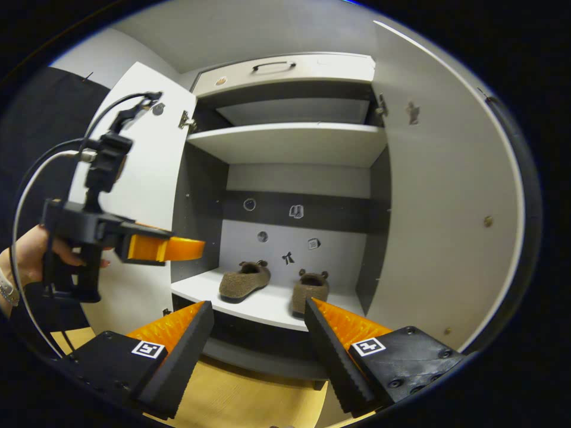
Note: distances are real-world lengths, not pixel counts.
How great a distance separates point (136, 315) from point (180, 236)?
0.267 m

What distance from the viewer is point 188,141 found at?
1.417 feet

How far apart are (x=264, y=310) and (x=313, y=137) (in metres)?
0.465

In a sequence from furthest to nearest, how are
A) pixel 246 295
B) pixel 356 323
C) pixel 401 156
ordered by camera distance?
pixel 246 295, pixel 401 156, pixel 356 323

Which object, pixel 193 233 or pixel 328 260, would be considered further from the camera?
pixel 328 260

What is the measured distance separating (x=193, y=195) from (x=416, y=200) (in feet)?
1.692

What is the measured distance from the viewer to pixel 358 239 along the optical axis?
1.854ft

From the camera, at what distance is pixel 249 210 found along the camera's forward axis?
64.0cm

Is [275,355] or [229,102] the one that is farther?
[229,102]

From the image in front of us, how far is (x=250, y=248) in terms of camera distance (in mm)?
631

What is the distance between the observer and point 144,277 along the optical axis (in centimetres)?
31.0

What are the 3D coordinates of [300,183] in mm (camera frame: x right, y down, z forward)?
(49, -111, 615)

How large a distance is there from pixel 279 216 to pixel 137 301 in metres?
0.501

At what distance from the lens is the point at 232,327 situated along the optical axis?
1.665ft

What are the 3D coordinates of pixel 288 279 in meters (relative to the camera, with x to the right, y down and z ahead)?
(0.014, 0.245, 0.600)

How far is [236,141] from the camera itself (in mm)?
453

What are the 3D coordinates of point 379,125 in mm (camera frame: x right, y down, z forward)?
(235, -240, 371)

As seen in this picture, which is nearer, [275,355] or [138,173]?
[138,173]

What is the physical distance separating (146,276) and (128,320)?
13.6 cm

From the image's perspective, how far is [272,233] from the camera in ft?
2.034

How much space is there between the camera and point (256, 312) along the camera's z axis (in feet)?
1.170

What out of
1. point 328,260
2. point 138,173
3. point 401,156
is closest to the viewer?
point 401,156

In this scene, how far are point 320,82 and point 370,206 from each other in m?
0.421
